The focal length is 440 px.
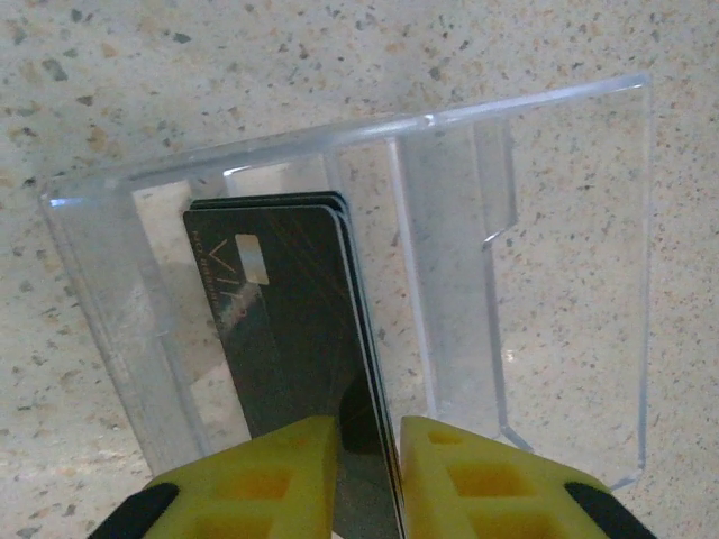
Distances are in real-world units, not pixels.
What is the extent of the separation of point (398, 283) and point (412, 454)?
0.254 feet

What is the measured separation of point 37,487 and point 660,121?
0.847 ft

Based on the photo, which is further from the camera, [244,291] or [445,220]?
[445,220]

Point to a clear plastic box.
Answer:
[562,281]

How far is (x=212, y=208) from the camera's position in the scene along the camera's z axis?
9.7cm

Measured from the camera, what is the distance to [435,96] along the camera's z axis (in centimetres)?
13.9

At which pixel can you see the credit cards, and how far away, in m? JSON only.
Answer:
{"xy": [287, 303], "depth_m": 0.088}

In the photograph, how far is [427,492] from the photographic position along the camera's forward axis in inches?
2.42

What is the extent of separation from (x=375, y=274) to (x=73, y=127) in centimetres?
8.9

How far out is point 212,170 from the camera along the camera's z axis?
0.374ft

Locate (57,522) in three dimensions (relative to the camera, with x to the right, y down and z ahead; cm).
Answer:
(-8.0, 6.6, 11.5)

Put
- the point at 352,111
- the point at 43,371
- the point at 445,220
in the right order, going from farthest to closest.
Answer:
the point at 445,220 > the point at 352,111 > the point at 43,371

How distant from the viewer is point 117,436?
0.385 feet

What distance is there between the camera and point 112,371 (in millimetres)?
113

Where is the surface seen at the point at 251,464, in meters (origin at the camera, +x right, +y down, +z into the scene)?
(-0.018, 0.031, 0.071)

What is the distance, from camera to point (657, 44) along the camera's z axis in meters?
0.18

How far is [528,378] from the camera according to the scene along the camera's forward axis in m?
0.18

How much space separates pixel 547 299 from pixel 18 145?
178 millimetres

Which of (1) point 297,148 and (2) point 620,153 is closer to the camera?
(1) point 297,148
